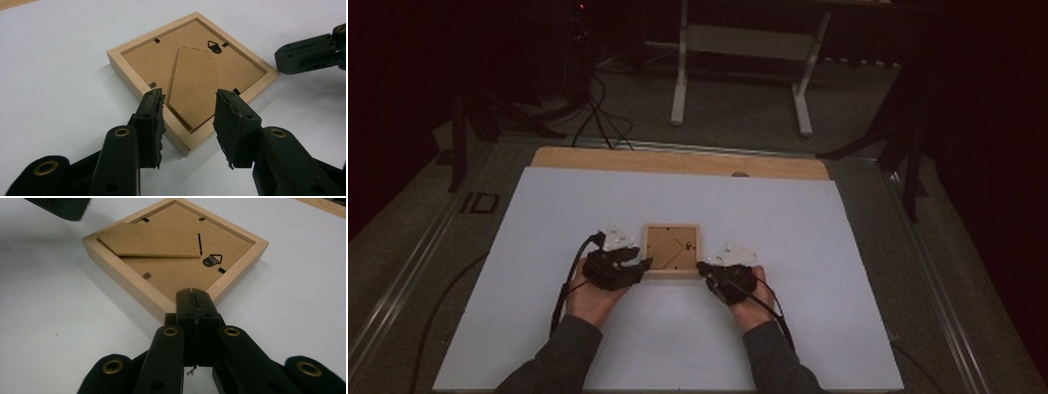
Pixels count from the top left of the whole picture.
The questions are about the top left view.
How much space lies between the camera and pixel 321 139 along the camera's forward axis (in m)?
0.169

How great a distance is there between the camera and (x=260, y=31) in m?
0.247

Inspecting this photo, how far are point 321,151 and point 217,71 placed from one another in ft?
0.395

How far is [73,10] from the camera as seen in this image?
248 millimetres

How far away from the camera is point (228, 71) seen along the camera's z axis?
6.73 inches

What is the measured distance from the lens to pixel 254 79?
168 mm

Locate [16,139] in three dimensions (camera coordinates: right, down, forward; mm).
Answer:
(-135, 35, 151)

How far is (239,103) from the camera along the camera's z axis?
8.6 centimetres

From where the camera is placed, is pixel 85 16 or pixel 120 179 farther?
pixel 85 16

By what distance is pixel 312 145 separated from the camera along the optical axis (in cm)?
16.5

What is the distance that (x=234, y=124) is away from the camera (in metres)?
0.078

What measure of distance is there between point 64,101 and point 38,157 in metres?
0.054

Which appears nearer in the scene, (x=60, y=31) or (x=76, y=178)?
(x=76, y=178)

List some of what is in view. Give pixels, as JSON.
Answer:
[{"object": "hanger", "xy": [213, 45]}]

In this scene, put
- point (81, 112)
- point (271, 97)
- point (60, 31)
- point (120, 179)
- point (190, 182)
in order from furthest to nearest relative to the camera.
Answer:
point (60, 31), point (271, 97), point (81, 112), point (190, 182), point (120, 179)

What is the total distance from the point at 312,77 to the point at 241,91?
11.7 centimetres

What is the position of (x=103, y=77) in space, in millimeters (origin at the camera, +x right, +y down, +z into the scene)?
(-75, -23, 191)

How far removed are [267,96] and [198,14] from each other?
12.2 cm
